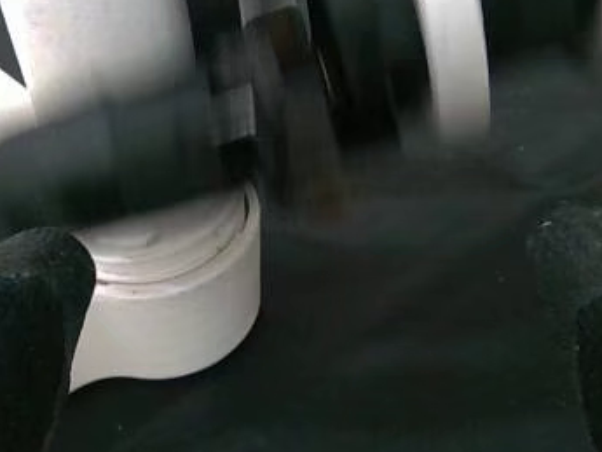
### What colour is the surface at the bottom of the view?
It is a very dark, almost black colour.

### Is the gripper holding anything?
Nothing that can be seen

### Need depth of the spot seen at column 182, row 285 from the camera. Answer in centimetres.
19.5 cm

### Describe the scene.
A white, rounded part with a curved rim sits at the left, over a dark surface. Blurred dark and white shapes cross the upper part of the view, suggesting movement. Dark, rough-textured fingers show at the left and right edges.

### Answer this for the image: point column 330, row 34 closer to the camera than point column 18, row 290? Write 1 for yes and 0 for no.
0

